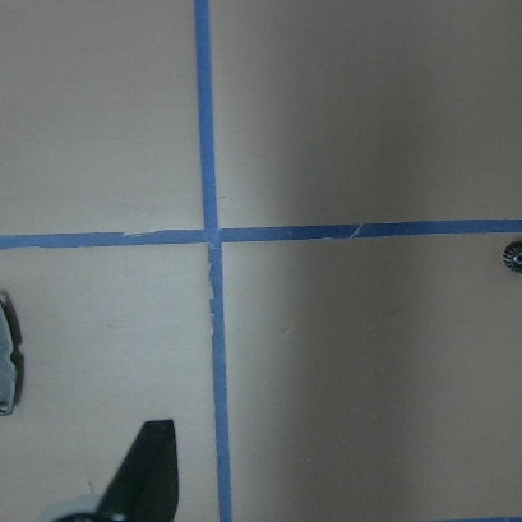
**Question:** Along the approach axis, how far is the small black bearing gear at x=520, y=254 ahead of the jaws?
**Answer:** Close to 268 millimeters.

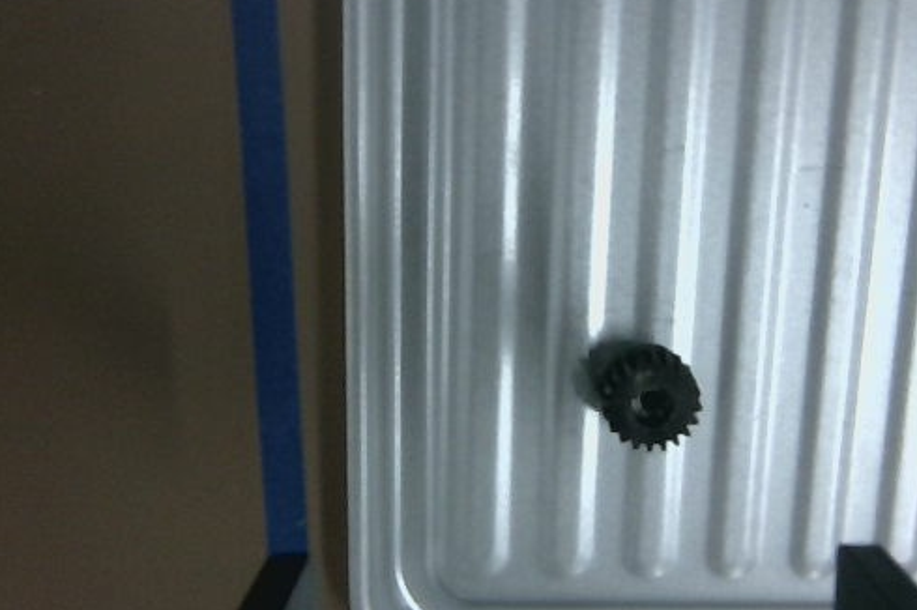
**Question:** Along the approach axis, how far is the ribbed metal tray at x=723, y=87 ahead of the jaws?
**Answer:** Close to 39 millimeters.

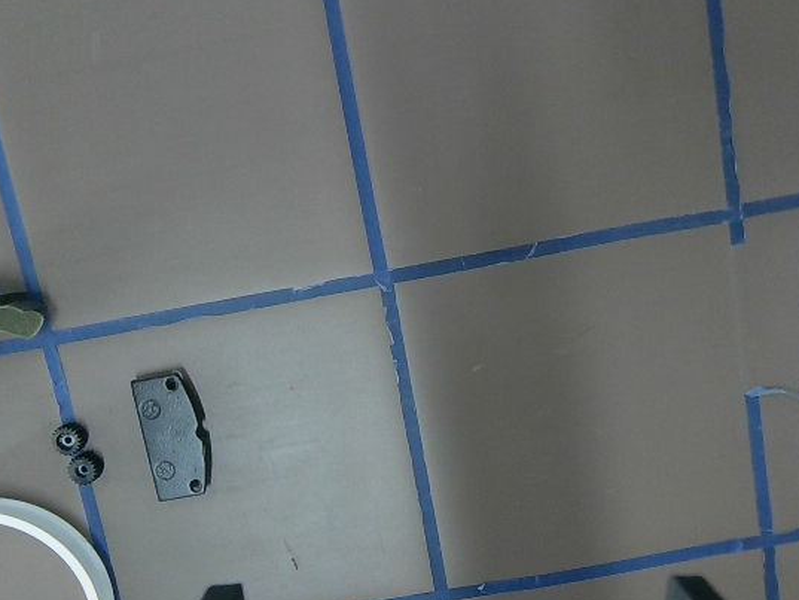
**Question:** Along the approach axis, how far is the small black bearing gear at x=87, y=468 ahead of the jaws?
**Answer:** Close to 325 millimeters.

